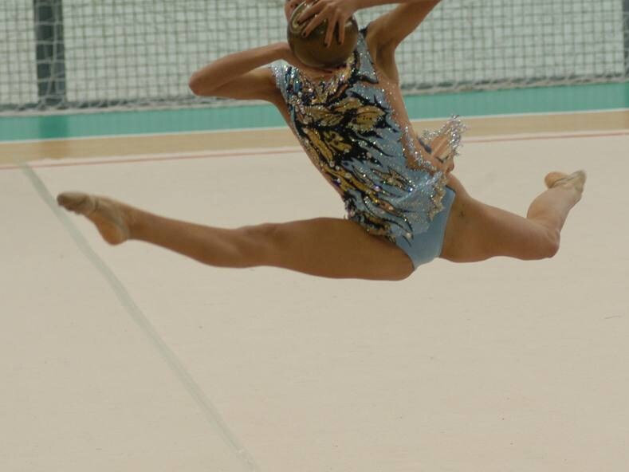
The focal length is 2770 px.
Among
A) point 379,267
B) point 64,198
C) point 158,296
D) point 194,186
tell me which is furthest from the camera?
point 194,186

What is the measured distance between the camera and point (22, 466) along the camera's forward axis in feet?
26.7

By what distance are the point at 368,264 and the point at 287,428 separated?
1305 millimetres

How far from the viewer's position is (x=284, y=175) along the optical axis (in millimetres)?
15081

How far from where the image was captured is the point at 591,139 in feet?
53.8

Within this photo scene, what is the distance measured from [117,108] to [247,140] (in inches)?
103

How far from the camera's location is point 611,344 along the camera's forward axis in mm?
9814

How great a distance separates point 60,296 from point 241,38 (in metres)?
9.91

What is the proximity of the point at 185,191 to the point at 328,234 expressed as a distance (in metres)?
7.16

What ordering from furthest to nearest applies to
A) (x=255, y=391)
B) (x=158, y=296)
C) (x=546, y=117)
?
1. (x=546, y=117)
2. (x=158, y=296)
3. (x=255, y=391)

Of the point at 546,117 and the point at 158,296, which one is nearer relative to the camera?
the point at 158,296

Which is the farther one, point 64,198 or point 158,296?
point 158,296

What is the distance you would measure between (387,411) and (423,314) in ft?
6.73

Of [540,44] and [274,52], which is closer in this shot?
[274,52]

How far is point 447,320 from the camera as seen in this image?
34.8ft

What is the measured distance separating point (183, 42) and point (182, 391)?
10.9 meters

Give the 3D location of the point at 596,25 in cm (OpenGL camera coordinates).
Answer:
(221, 165, -2162)

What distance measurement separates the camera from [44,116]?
1929 centimetres

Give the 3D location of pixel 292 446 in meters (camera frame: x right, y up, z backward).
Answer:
(-0.07, -0.63, -8.26)

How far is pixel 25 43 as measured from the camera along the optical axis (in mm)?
20642

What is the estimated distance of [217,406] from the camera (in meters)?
8.94

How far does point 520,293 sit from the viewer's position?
442 inches

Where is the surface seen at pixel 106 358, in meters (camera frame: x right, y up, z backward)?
(-0.74, -0.44, -9.90)
